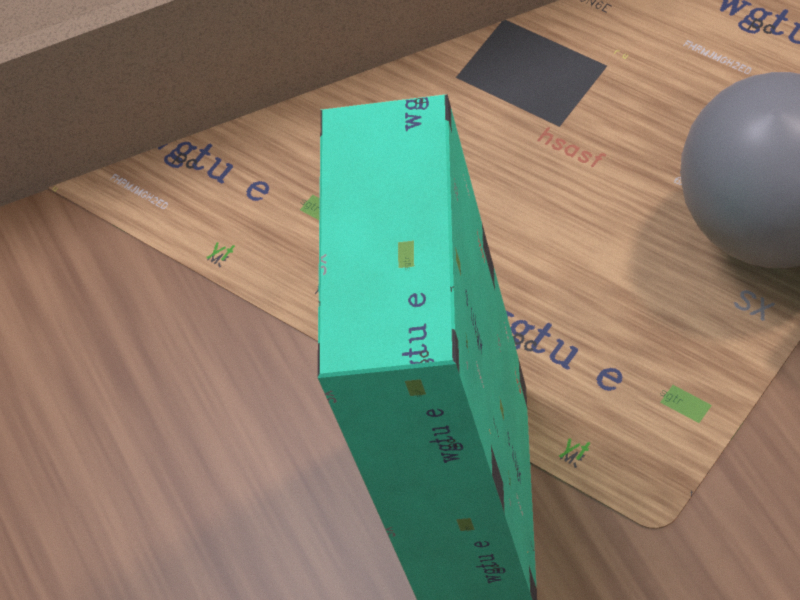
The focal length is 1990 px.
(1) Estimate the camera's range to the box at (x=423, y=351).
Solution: Looks like 50.9 centimeters.
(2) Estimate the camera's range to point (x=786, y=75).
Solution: Looks like 66.8 centimeters.
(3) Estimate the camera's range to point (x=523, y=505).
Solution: Looks like 63.8 centimeters.
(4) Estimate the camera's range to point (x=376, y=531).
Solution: Looks like 67.6 centimeters.
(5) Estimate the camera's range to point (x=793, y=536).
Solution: Looks like 64.7 centimeters.
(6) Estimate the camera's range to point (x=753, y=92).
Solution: Looks like 66.1 centimeters.
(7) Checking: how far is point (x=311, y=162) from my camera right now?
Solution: It's roughly 76.1 centimeters from the lens.
